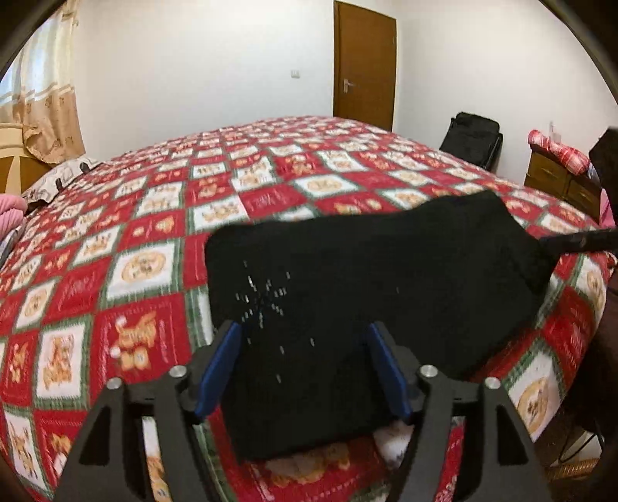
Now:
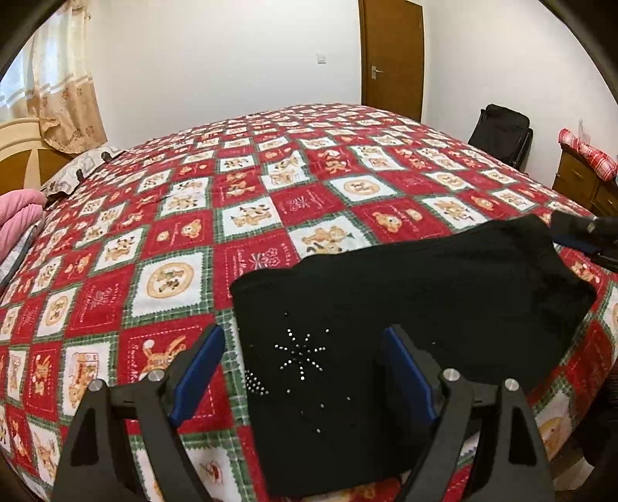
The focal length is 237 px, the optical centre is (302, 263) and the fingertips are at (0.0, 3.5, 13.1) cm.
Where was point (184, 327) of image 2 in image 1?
[156, 305]
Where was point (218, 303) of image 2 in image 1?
[187, 284]
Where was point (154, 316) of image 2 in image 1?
[127, 297]
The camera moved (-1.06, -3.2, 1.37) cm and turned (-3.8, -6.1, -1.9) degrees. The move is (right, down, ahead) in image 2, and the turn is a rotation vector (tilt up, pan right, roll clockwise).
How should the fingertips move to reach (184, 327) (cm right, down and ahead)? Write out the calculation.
Match in image 1: (156, 305)
Lens distortion: large, but it has little effect on this depth
Without the rotation = (156, 305) rotated by (3.8, 6.1, 1.9) degrees = (189, 283)
Disparity in y = 283 − 327 = -44 px
Pixels from centre = 283 − 263 = 20 px
Depth = (focal length × move down − pixels from centre × move ahead) ÷ disparity = (237 × (-3.2) − 20 × 1.37) ÷ (-44) = (-758.4 − 27.4) ÷ (-44) = -785.8 ÷ (-44) = 17.9 cm
Right of the camera ≈ -10.0 cm
Down from the camera ≈ 5.4 cm
Offset = (right, down, depth) − fingertips = (-10.0, 5.4, 17.9) − (0.0, 3.5, 13.1) = (-10.0, 1.9, 4.8) cm
Between the fingers? no
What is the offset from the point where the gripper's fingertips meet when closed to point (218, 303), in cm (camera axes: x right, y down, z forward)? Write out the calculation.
Match in image 1: (187, 284)
Lens distortion: small
Without the rotation = (187, 284) rotated by (3.8, 6.1, 1.9) degrees = (217, 264)
Disparity in y = 264 − 303 = -39 px
Pixels from centre = 264 − 263 = 1 px
Depth = (focal length × move down − pixels from centre × move ahead) ÷ disparity = (237 × (-3.2) − 1 × 1.37) ÷ (-39) = (-758.4 − 1.37) ÷ (-39) = -759.77 ÷ (-39) = 19.5 cm
Right of the camera ≈ -7.3 cm
Down from the camera ≈ 3.5 cm
Offset = (right, down, depth) − fingertips = (-7.3, 3.5, 19.5) − (0.0, 3.5, 13.1) = (-7.3, 0.0, 6.4) cm
Between the fingers? no
